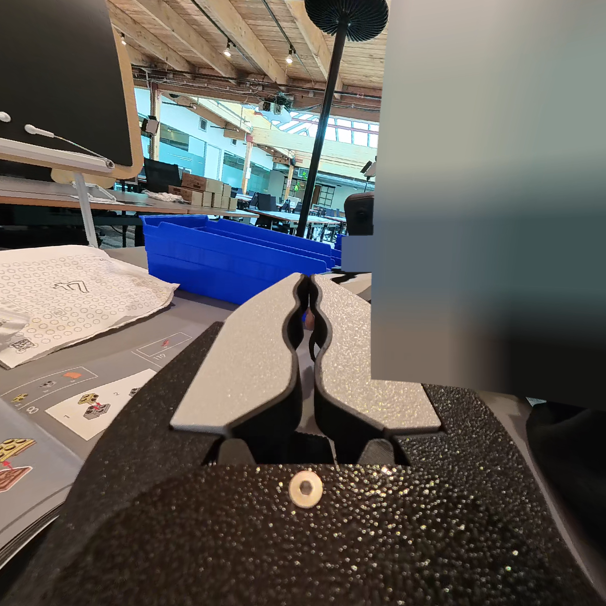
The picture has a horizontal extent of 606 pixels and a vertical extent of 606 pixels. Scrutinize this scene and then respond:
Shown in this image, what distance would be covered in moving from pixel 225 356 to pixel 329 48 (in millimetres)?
6151

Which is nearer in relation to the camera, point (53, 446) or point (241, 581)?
point (241, 581)

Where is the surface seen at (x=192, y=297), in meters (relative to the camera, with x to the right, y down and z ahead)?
(-0.171, -0.009, 0.432)

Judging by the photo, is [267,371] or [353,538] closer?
[353,538]

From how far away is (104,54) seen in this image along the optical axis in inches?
17.18

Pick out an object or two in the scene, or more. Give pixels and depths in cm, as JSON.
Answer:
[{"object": "black lamp pole", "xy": [322, 132], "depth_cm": 147.3}, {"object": "blue bins", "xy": [230, 264], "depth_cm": 41.3}]

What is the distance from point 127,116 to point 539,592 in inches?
25.57

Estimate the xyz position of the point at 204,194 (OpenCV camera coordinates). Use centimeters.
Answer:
(-97.0, -108.2, 275.9)

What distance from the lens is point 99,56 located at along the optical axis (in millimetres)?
431

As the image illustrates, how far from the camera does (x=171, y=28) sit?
4.503m

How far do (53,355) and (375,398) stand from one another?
11.84 inches

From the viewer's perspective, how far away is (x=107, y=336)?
11.42 inches

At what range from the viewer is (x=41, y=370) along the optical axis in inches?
9.10

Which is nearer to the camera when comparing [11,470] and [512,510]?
[512,510]

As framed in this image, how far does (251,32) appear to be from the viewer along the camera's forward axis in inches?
178.91

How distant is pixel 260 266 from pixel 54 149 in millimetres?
326

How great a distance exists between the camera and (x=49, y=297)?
29.6 cm

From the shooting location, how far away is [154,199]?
238.7 cm
